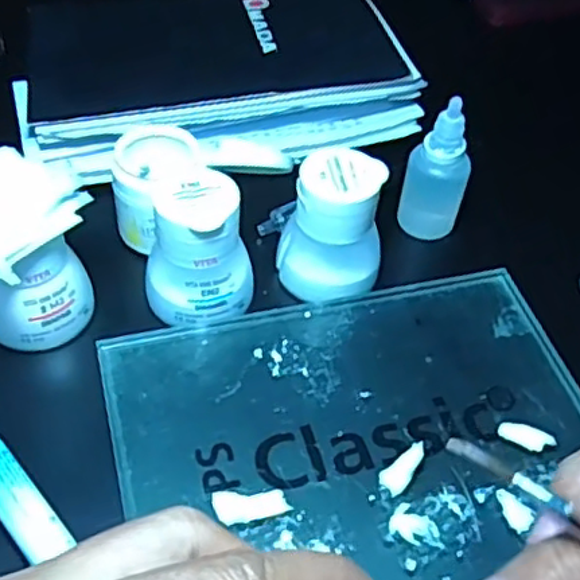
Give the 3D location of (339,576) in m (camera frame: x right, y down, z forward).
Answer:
(0.011, 0.064, 0.169)

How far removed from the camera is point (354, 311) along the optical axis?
358mm

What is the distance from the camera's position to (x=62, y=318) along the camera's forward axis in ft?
1.10

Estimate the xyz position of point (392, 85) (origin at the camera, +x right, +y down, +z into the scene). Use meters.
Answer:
(0.056, -0.113, 0.428)

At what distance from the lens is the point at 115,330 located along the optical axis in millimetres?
376

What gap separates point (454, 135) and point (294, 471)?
177 mm

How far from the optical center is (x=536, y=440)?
0.31 m

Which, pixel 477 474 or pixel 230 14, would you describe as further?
pixel 230 14

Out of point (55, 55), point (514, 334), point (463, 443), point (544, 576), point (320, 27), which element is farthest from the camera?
point (320, 27)

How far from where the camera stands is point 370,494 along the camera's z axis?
11.59 inches

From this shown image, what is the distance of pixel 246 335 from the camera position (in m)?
0.35

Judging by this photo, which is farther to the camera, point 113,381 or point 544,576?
point 113,381

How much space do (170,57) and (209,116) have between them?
1.93 inches

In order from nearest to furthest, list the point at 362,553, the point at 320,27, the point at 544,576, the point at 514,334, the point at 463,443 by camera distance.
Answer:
the point at 544,576 → the point at 362,553 → the point at 463,443 → the point at 514,334 → the point at 320,27

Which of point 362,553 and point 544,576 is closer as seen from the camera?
point 544,576

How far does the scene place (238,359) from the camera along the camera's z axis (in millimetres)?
339

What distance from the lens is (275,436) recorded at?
31.5cm

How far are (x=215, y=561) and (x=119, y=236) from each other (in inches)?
10.03

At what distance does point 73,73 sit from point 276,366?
0.639 ft

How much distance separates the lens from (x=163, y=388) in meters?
0.33

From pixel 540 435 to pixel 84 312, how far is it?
20.5cm

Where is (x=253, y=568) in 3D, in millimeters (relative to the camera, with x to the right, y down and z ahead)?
(-8, 58, 158)

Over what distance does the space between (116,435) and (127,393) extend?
0.81 inches
